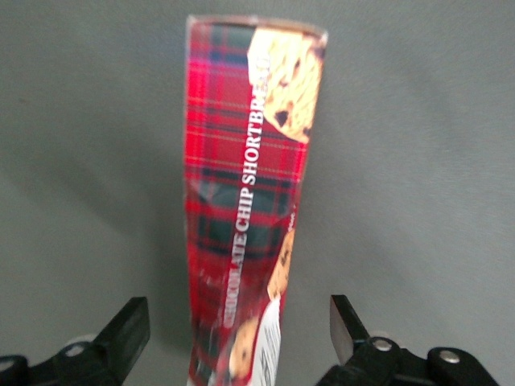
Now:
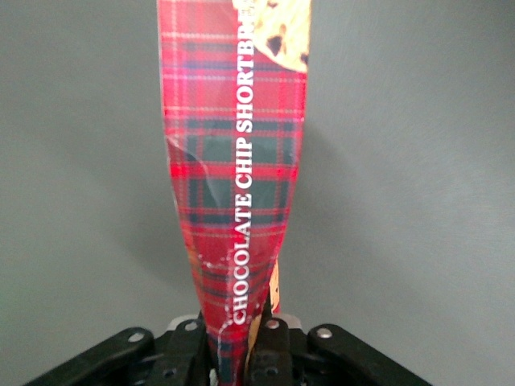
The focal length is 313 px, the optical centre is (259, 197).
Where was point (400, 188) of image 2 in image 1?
[434, 89]
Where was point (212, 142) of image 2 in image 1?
moved
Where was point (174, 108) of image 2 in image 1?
moved
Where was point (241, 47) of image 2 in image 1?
moved
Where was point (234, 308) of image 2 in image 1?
moved
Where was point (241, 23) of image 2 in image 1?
moved
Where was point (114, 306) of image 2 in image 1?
[16, 227]
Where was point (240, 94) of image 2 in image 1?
moved
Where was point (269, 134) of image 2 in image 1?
moved
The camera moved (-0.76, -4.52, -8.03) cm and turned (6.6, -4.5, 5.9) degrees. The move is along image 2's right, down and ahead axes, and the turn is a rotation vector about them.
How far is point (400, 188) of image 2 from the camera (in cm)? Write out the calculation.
Same point in image 1: (434, 89)
Lens distortion: small
Corrected for the turn = (434, 89) rotated by (-6.6, 4.5, -5.9) degrees = (450, 105)
Disparity in y = 105 - 188 = -83 px
Pixels from centre = 105 - 197 = -92 px
Depth = (focal length * move down - pixels from centre * move ahead) / disparity = (313 * (-4.52) - (-92) * (-8.03)) / (-83) = (-1414.76 - 738.76) / (-83) = -2153.52 / (-83) = 25.9 cm
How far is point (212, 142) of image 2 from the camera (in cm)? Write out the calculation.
Same point in image 1: it moved, so can't triangulate
Depth by eye ≈ 7.3 cm
